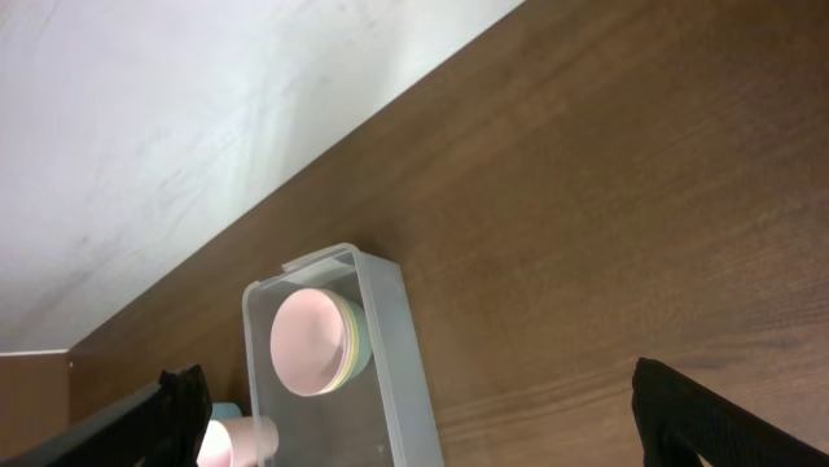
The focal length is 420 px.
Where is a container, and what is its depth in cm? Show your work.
Location: (360, 426)
Opposite edges: (249, 375), (417, 351)
Apparent span = √((417 - 249)² + (375 - 351)²) = 170 px
Physical span ≈ 20.3 cm
Distance = focal length × physical span / apparent span = 420 × 20.3 / 170 = 50.2 cm
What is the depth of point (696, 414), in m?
0.073
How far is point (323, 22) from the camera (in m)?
0.430
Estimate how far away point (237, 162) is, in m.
0.582
